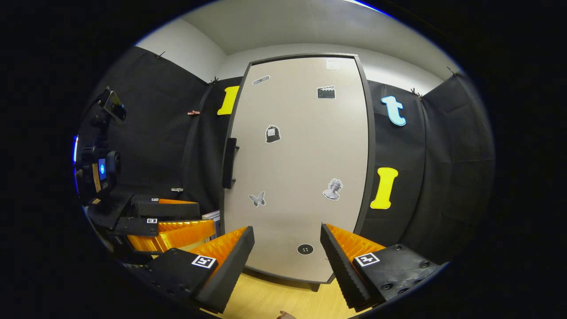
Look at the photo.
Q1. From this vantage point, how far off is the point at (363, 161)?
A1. That's 0.25 m.

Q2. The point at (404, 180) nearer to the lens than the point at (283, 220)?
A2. nope

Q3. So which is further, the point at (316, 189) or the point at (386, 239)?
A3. The point at (386, 239) lies farther out.

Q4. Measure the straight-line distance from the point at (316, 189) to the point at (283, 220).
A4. About 0.11 m.

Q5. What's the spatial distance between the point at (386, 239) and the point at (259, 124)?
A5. It's about 1.04 m.

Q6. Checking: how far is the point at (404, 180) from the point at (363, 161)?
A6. They're about 0.69 m apart.

